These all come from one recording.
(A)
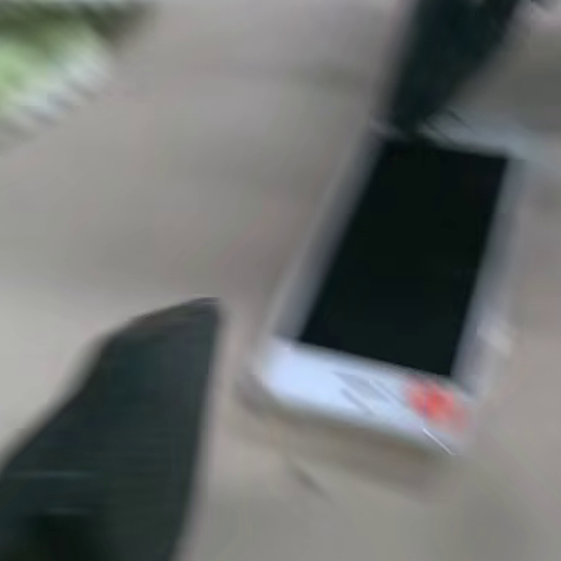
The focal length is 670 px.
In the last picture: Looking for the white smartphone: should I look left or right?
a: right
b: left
a: right
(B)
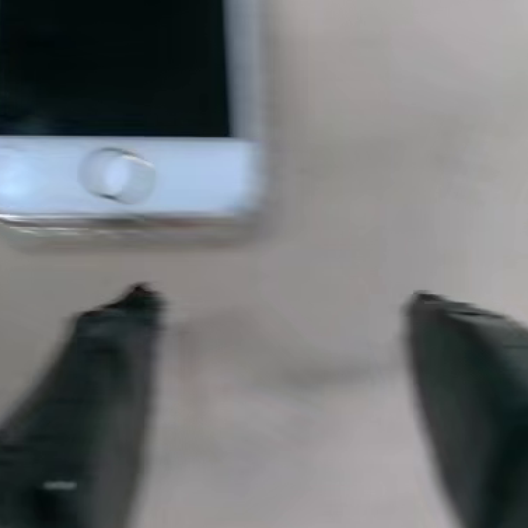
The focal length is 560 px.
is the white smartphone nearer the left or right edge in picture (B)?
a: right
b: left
b: left
